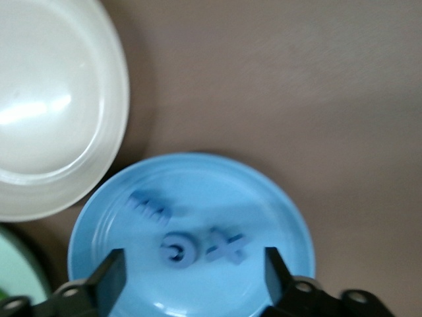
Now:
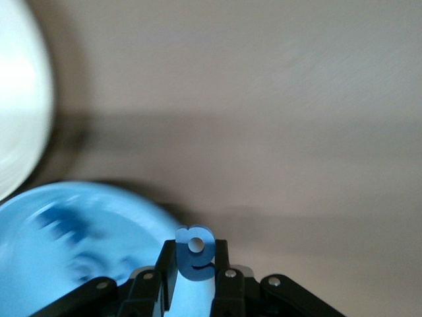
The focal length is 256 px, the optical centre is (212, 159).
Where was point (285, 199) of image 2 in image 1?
[381, 120]
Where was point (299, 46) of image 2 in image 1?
out of view
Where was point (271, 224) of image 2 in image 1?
[372, 150]
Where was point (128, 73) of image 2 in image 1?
[207, 28]
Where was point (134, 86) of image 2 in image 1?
[215, 40]
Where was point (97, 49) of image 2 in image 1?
[174, 11]
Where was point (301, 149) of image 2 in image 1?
[388, 65]
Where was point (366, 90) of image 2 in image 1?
out of view
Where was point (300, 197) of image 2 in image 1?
[395, 114]
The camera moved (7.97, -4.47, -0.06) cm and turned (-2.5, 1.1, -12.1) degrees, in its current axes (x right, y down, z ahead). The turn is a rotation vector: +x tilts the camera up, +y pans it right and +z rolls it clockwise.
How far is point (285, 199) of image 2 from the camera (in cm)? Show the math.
Same point in image 1: (381, 120)
Lens distortion: small
Corrected for the turn = (381, 120) rotated by (2.5, -1.1, 12.1) degrees = (380, 145)
Disparity in x = 380 − 285 = 95 px
Pixels from centre = 380 − 212 = 168 px
Depth = (focal length × move right − pixels from centre × move ahead) / disparity = (256 × 7.97 − 168 × (-0.06)) / 95 = (2040.32 − (-10.08)) / 95 = 2050.4 / 95 = 21.6 cm
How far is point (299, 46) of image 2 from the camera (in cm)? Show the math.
Same point in image 1: out of view, so can't triangulate
Estimated depth ≈ 18.6 cm
